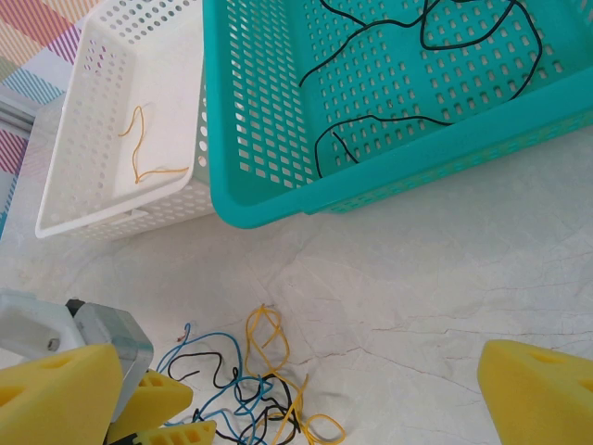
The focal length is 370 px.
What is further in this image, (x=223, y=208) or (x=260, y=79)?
(x=260, y=79)

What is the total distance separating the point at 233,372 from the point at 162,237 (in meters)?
0.180

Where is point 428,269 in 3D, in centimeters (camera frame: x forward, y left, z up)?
(24.8, -9.3, -3.1)

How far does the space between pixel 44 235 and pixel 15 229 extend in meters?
0.340

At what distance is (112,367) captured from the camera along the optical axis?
3.61 inches

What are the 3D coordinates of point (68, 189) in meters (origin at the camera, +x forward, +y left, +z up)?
(0.440, 0.273, 0.042)

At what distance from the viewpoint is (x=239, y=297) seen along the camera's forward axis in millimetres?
329

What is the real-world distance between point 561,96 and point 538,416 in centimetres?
12.1

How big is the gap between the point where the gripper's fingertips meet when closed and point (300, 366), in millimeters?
201

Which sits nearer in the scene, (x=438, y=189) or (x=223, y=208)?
(x=223, y=208)

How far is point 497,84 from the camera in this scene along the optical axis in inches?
9.95

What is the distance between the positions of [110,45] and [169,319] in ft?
1.379

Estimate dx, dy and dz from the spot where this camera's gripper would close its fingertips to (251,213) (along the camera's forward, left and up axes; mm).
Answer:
(114, 24, 41)

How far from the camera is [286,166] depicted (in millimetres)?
280

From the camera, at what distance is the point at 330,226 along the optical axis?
0.299m

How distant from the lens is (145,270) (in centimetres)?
41.3

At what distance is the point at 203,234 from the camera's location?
1.238ft

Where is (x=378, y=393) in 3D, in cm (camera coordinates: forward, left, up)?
(24.3, -5.8, -11.4)

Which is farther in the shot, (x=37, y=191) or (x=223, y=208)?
(x=37, y=191)

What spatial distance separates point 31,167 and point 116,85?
0.303 metres

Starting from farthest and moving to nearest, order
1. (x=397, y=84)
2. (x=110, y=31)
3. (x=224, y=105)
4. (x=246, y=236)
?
1. (x=110, y=31)
2. (x=246, y=236)
3. (x=397, y=84)
4. (x=224, y=105)

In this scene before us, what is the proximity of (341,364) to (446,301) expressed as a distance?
0.283ft

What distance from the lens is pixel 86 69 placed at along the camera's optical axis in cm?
49.3

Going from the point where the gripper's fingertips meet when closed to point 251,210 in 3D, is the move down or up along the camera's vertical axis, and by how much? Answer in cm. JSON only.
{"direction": "up", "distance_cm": 4.2}

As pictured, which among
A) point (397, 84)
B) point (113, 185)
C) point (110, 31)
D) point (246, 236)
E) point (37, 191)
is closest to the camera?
point (397, 84)

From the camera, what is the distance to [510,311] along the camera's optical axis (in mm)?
216

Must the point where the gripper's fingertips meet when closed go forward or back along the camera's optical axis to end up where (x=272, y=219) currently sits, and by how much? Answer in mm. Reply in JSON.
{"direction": "forward", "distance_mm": 106}
